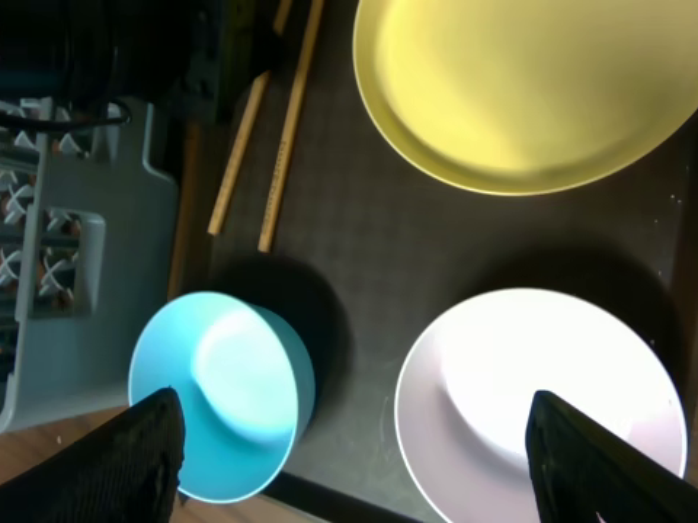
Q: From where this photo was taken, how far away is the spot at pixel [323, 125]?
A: 29.9 centimeters
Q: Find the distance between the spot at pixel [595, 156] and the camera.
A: 23.7 centimeters
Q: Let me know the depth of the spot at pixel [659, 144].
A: 23.0 centimeters
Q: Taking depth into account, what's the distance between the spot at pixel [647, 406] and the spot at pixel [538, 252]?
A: 8.7 centimeters
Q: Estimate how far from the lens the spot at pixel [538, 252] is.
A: 25.0 centimeters
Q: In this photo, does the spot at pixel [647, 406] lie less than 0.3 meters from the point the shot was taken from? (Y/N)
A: Y
